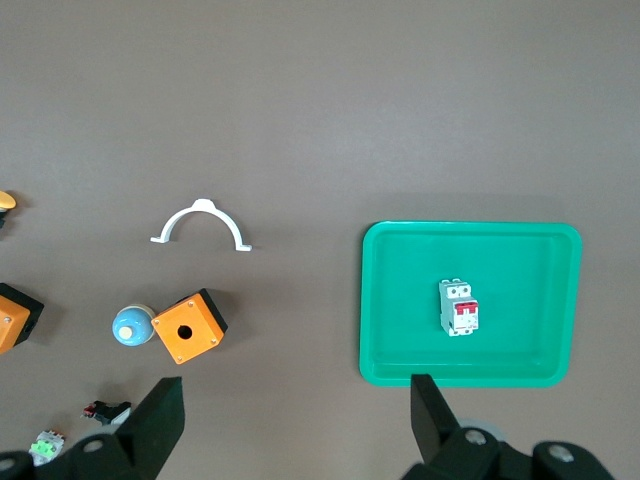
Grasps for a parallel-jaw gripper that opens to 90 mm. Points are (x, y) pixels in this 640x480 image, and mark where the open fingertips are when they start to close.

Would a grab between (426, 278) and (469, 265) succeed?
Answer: No

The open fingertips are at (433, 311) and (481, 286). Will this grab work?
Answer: Yes

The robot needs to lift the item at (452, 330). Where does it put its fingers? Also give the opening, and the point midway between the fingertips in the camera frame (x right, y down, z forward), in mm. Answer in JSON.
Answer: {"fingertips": [[436, 314], [478, 301]], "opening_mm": 66, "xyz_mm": [204, 100, 582]}

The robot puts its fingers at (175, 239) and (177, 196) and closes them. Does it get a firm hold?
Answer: No

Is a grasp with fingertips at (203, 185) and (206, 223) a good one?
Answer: Yes

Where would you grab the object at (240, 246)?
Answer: [[204, 216], [205, 191]]

